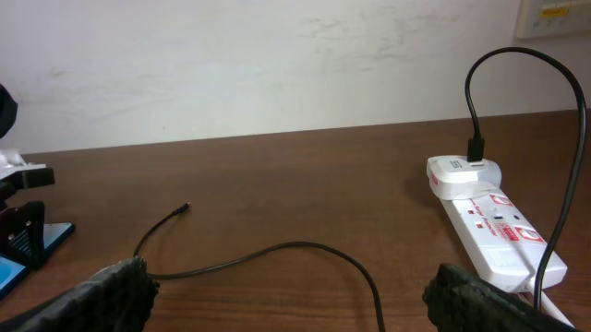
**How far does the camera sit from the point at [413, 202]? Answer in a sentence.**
The point at [413, 202] appears at a camera distance of 15.1 inches.

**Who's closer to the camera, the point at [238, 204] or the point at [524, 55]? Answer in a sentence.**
Comparing the point at [238, 204] with the point at [524, 55], the nearer to the camera is the point at [238, 204].

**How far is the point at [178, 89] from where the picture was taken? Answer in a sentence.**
The distance between the lens and the point at [178, 89] is 23.9 inches.

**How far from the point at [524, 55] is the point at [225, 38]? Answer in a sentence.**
The real-world distance between the point at [225, 38] and the point at [524, 55] is approximately 21.0 inches.

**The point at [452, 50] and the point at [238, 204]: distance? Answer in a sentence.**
The distance separating the point at [452, 50] and the point at [238, 204] is roughly 18.0 inches.

